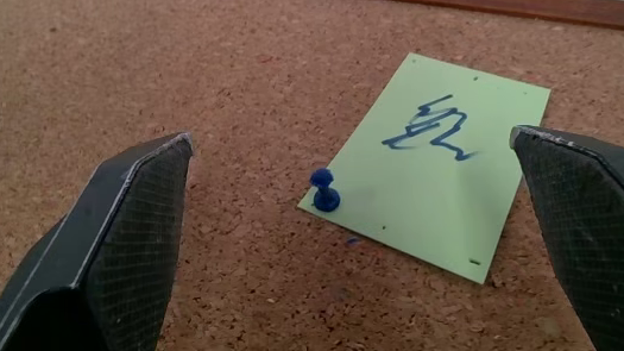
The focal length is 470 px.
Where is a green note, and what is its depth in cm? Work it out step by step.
Position in the image: (426, 161)
Endpoints: (360, 123), (517, 188)
Span in pixels = sqrt((517 - 360)^2 + (188 - 123)^2) = 170 px
Real span ≈ 5.0 cm
Depth = focal length * real span / span in pixels = 470 * 5.0 / 170 = 13.8 cm
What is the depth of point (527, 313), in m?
0.106
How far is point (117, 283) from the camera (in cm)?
6.4
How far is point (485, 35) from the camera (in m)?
0.179
